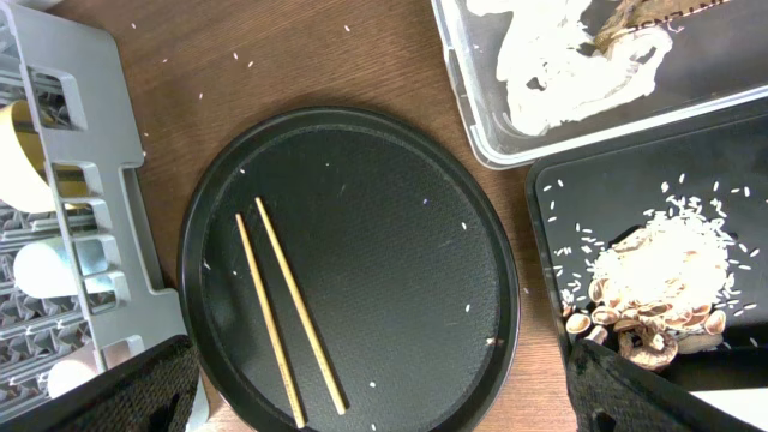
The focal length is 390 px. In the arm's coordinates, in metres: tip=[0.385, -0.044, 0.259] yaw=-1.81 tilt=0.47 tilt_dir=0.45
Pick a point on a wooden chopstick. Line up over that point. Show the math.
Wooden chopstick: at (329, 378)
Where the gripper would land: (474, 235)
Gap right in the image ≈ -0.143 m
Gap up in the image ≈ -0.155 m
Image right, in the arm's axes = (cos(yaw), sin(yaw)) = (cos(-1.81), sin(-1.81)) = (-0.237, -0.972)
Image up, in the arm's axes = (-sin(yaw), cos(yaw)) = (0.972, -0.237)
Move = gap right · image right + gap up · image up = -0.143 · (-0.237, -0.972) + (-0.155) · (0.972, -0.237) = (-0.117, 0.176) m
New position = tip + move = (0.385, -0.044) + (-0.117, 0.176) = (0.268, 0.132) m
Distance to move = √((-0.117)² + 0.176²) = 0.211 m
Lined up before the move (within 0.02 m)? 0.211 ≥ 0.02, so no
